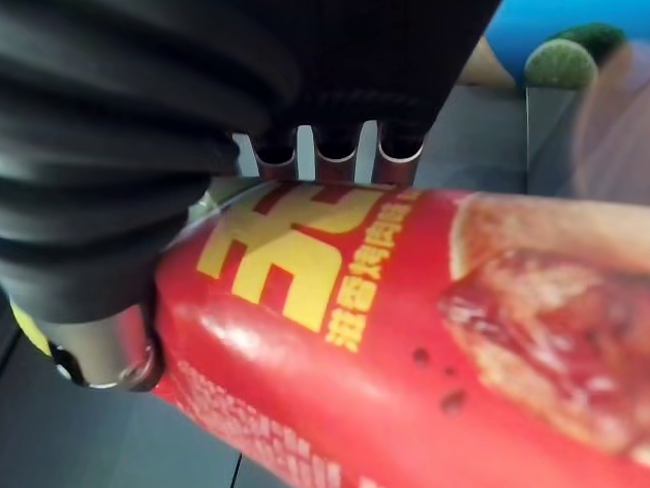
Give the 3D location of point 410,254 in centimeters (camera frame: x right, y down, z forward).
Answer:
(1.8, 0.2, 6.9)

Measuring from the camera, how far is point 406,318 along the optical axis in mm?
62

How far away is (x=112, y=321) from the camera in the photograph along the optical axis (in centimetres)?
6.8

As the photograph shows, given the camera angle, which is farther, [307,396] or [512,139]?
[512,139]

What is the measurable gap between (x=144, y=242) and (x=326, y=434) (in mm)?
52

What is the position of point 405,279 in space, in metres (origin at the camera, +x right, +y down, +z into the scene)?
(0.016, 0.007, 0.066)

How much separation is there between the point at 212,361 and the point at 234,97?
5.7cm

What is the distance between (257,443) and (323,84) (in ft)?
0.27

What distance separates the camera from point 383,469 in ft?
0.20

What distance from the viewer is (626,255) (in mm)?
59

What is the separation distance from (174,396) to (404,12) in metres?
0.10

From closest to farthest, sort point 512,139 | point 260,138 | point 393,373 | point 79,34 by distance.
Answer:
1. point 79,34
2. point 393,373
3. point 260,138
4. point 512,139

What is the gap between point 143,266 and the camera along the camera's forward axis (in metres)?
0.07

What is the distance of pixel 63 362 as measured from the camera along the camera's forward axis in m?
0.07

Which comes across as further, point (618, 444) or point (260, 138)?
point (260, 138)

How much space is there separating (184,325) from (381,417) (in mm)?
50

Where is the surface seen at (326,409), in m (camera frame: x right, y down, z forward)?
(0.000, 0.033, 0.063)

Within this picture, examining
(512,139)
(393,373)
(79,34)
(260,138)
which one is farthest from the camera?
(512,139)

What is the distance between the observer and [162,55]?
0.04 metres

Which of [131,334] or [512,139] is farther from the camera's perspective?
[512,139]

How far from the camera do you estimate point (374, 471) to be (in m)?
0.06

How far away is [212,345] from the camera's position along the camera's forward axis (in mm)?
74
